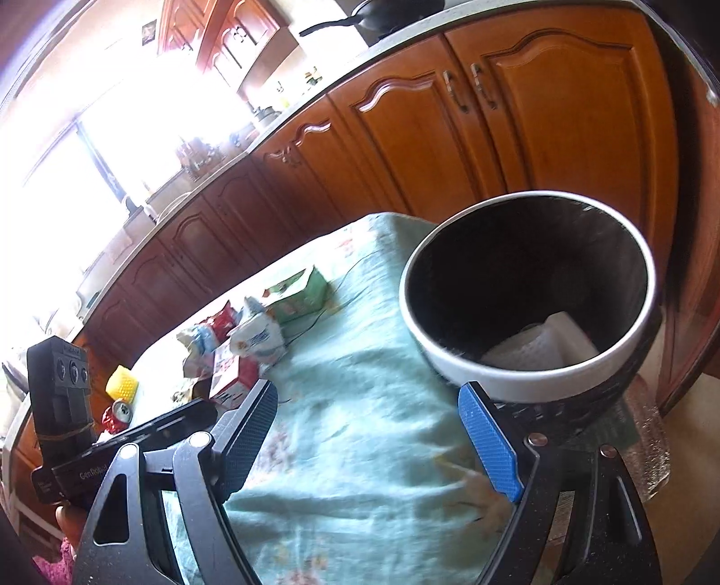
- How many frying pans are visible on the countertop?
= One frying pan
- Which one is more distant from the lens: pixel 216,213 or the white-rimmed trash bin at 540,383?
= pixel 216,213
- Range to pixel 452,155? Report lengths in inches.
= 23.9
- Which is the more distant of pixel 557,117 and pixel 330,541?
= pixel 557,117
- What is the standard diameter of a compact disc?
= 120 millimetres
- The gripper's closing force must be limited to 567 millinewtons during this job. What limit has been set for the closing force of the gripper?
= 567 millinewtons
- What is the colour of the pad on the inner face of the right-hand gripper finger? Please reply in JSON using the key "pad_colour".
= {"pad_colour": "blue"}
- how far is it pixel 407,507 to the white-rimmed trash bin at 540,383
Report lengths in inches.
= 3.6
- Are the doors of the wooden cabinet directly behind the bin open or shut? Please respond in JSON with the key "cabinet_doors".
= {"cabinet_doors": "shut"}
